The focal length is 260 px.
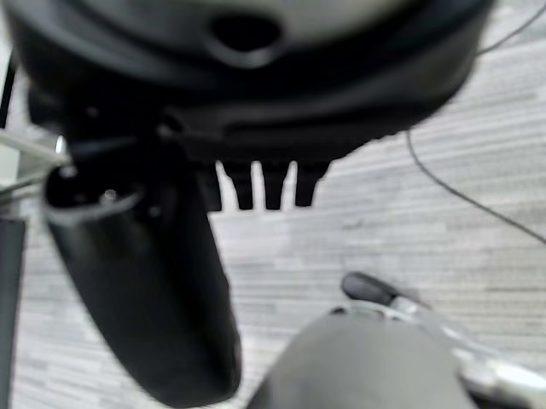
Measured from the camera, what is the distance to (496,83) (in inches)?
21.06

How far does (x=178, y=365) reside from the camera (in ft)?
0.218

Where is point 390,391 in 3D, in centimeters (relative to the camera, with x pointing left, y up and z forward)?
(-5.5, -8.3, 12.0)

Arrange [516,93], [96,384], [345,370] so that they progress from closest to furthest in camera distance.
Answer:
[345,370], [516,93], [96,384]

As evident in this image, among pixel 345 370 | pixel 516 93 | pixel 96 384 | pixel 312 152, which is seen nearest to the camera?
pixel 312 152

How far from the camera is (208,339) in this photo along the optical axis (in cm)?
6.7

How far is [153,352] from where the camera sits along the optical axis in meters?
0.064

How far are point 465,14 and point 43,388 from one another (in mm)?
1676

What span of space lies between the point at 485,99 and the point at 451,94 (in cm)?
66.0

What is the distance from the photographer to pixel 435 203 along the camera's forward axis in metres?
0.549

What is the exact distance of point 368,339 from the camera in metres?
0.153

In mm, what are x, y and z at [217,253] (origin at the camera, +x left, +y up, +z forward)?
(15, -11, 73)

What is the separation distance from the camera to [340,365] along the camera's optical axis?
0.424ft

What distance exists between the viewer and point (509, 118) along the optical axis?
0.517 m

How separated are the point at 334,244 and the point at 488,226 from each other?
303 millimetres

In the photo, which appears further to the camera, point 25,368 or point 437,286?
point 25,368

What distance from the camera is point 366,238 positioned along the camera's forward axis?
599 millimetres

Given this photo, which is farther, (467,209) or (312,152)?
(467,209)

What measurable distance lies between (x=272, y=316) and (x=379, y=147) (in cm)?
50.3

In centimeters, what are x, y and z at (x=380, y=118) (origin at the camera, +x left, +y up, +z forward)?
(-2.5, 2.2, 6.0)

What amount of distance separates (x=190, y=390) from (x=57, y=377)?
1.480m

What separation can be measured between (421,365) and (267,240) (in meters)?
0.578

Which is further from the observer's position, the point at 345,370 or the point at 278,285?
the point at 278,285
